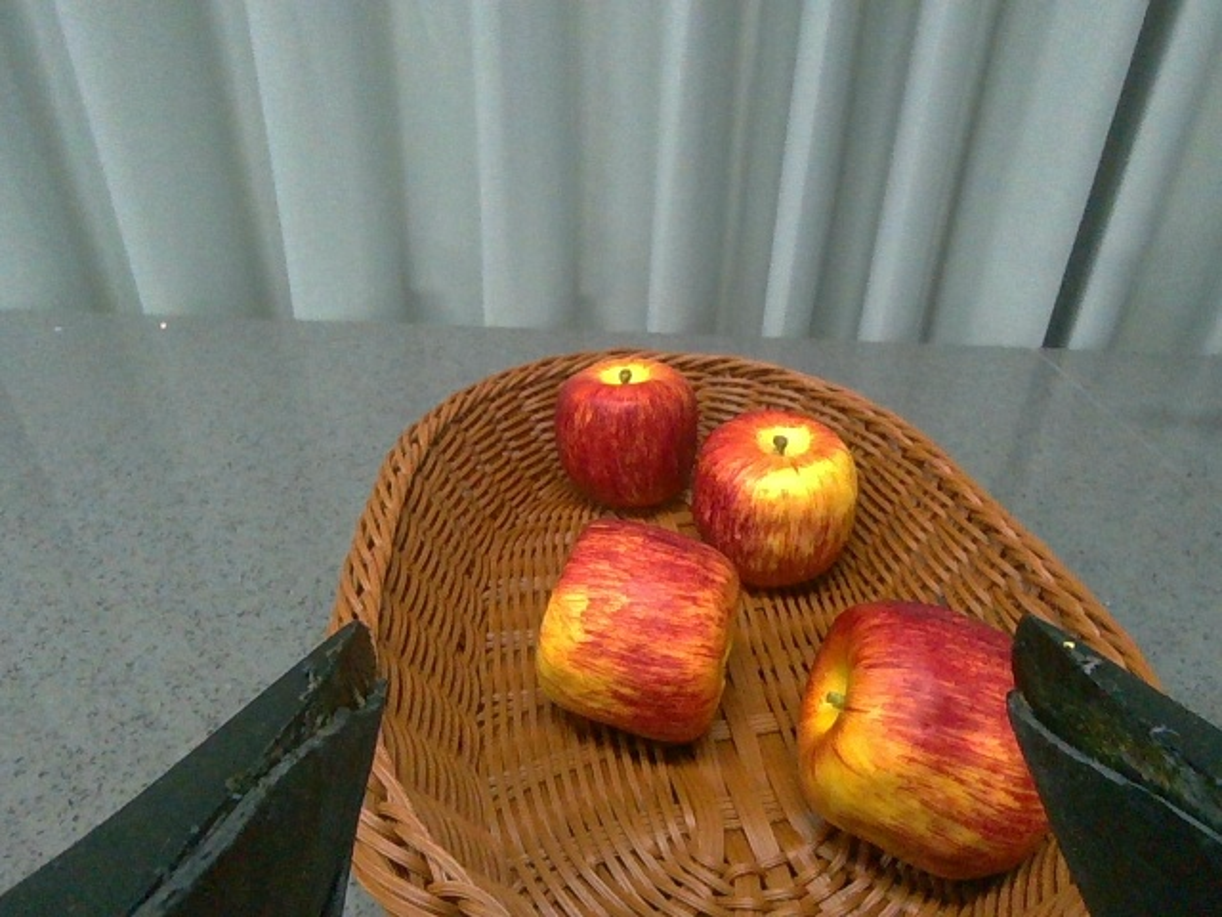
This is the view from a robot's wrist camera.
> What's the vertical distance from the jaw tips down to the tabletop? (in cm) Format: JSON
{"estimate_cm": 15.2}
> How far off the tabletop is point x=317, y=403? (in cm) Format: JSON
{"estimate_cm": 0.0}
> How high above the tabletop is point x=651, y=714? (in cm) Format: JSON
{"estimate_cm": 4.1}
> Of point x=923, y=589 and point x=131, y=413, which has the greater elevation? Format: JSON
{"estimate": "point x=923, y=589"}
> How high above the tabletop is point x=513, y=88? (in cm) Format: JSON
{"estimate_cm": 18.9}
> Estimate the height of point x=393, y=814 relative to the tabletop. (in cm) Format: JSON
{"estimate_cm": 7.3}
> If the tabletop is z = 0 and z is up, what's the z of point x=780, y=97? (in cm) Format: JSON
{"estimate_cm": 18.6}
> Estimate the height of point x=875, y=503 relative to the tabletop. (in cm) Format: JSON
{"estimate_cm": 4.1}
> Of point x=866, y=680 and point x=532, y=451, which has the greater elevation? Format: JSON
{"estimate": "point x=866, y=680"}
